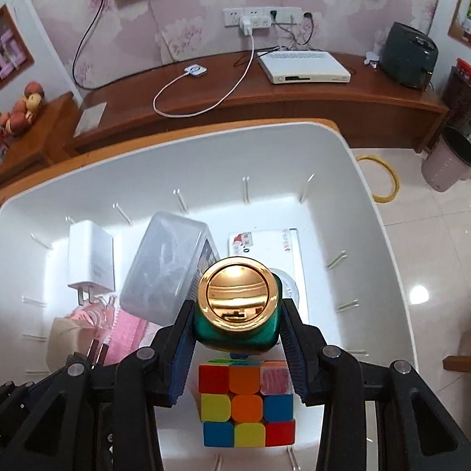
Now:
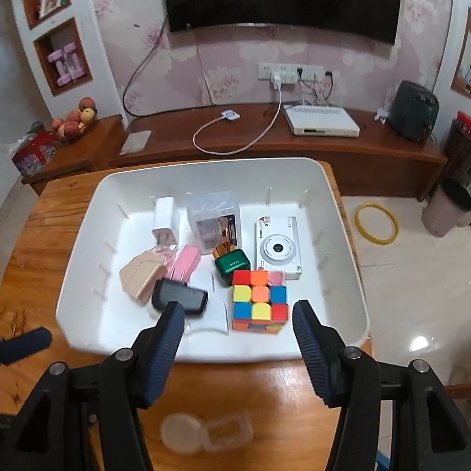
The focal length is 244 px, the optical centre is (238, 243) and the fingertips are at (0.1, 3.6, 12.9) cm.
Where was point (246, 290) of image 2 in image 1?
[223, 402]
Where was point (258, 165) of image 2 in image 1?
[235, 142]
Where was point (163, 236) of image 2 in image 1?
[86, 290]
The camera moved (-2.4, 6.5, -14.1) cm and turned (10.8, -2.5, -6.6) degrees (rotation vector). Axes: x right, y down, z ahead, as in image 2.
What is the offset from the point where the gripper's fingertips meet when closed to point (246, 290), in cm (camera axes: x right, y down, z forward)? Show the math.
In image 1: (223, 402)
Lens distortion: too large to triangulate
Estimated depth ≈ 23.8 cm
Right of the camera = (x - centre x) · depth / focal length = (246 - 238) · 23.8 / 244 = 0.8 cm
Down from the camera = (y - centre y) · depth / focal length = (290 - 243) · 23.8 / 244 = 4.6 cm
From the fingertips = (right, down, depth) - fingertips = (0.8, 4.6, 23.8) - (0.1, 3.6, 12.9) = (0.7, 1.0, 10.9) cm
Between the fingers? no
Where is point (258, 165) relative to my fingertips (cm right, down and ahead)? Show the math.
In image 1: (235, 142)
Lens distortion: small
Corrected for the turn = (235, 142) rotated by (-10.8, 2.5, 6.6) degrees = (254, 193)
Shift in y = 193 - 165 = 28 px
Pixels from centre = 193 - 243 = -50 px
Depth = (focal length · move down - pixels from centre · move ahead) / shift = (244 · 6.5 - (-50) · (-14.1)) / 28 = (1586 - 705) / 28 = 881 / 28 = 31.5 cm
Right of the camera ≈ 2.6 cm
Down from the camera ≈ -10.5 cm
From the fingertips = (right, down, depth) - fingertips = (2.6, -10.5, 31.5) - (0.1, 3.6, 12.9) = (2.5, -14.1, 18.6) cm
Between the fingers? no
